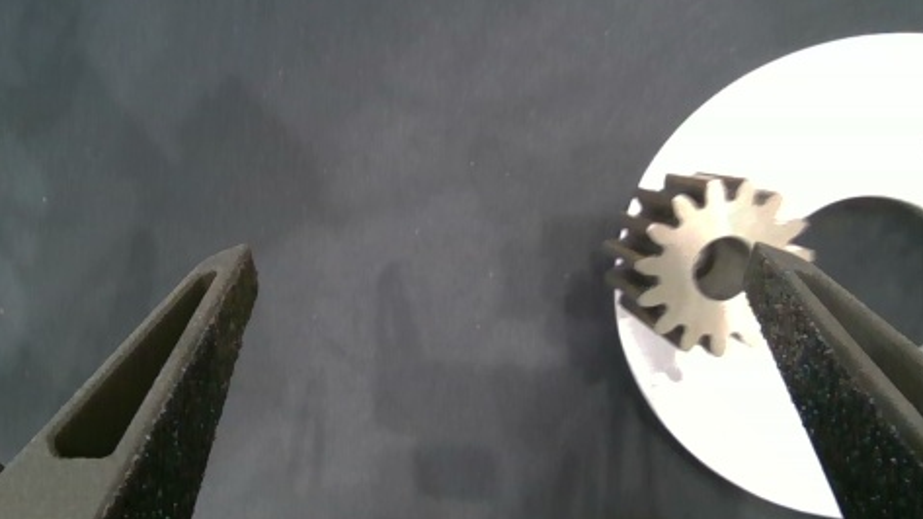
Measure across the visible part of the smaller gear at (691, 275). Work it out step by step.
Actual span: about 4.2 cm
Endpoints: (658, 330), (749, 184)
Apparent span = sqrt((749 - 658)^2 + (330 - 184)^2) = 172 px
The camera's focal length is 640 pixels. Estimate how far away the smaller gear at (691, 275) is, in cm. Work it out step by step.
Distance = focal length * actual span / apparent span = 640 * 4.2 / 172 = 15.6 cm
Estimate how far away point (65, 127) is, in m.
0.26
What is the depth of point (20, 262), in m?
0.27
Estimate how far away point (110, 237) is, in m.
0.26
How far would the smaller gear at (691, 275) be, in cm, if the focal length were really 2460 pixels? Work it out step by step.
Distance = focal length * actual span / apparent span = 2460 * 4.2 / 172 = 60.1 cm
